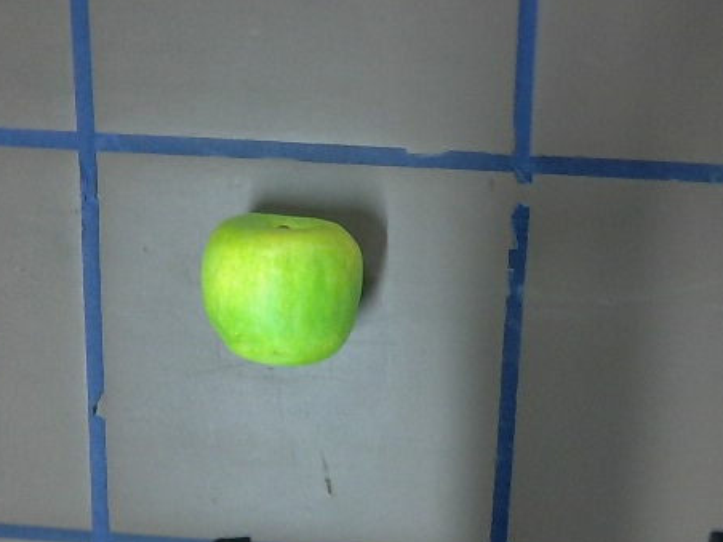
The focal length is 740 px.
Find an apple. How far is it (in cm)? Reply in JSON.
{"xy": [280, 274], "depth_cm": 34.4}
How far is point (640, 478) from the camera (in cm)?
43.6
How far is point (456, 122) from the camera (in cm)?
40.0
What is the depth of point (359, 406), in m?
0.434
